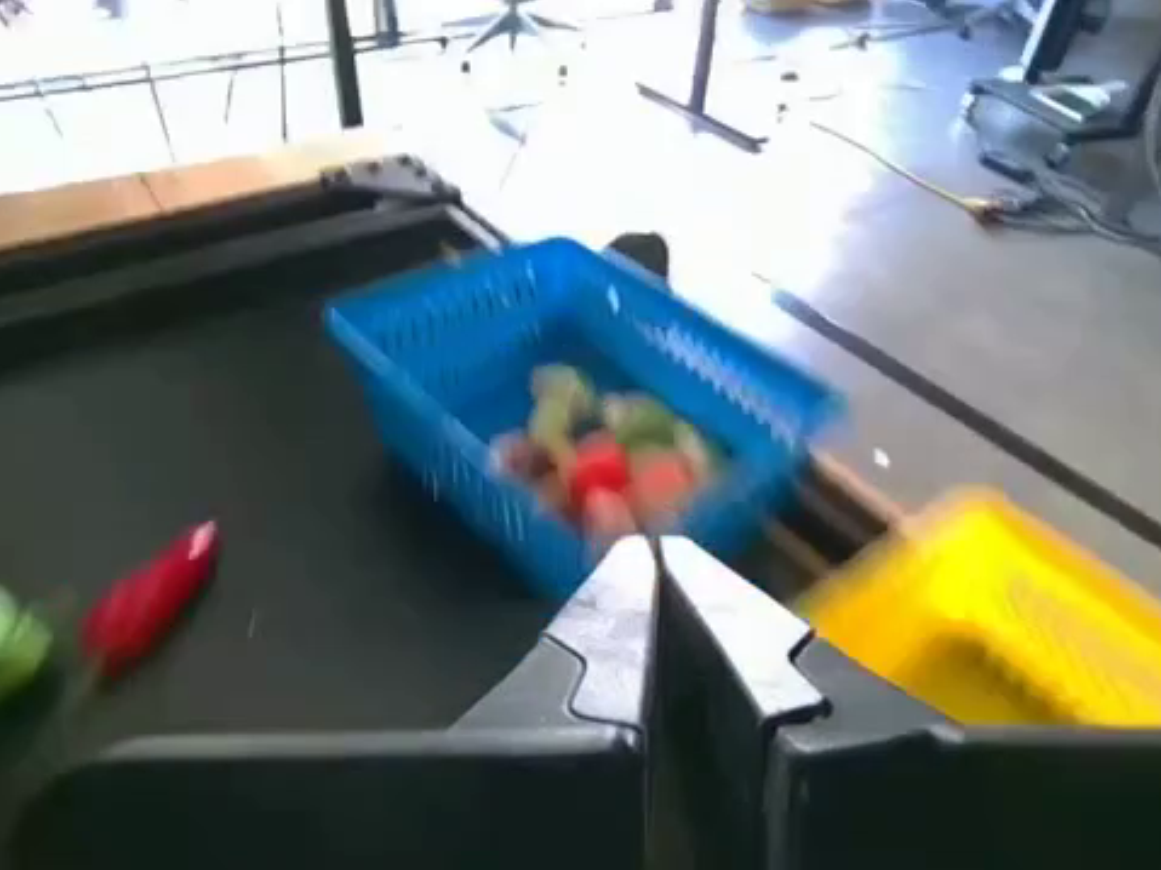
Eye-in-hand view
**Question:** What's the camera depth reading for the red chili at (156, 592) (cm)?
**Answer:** 24.1

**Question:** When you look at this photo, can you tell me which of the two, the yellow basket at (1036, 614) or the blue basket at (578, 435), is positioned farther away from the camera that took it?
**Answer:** blue basket

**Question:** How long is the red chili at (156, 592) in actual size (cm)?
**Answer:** 5.4

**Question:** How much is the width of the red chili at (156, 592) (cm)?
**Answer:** 2.1

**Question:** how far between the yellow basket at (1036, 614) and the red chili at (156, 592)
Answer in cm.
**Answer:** 25.5

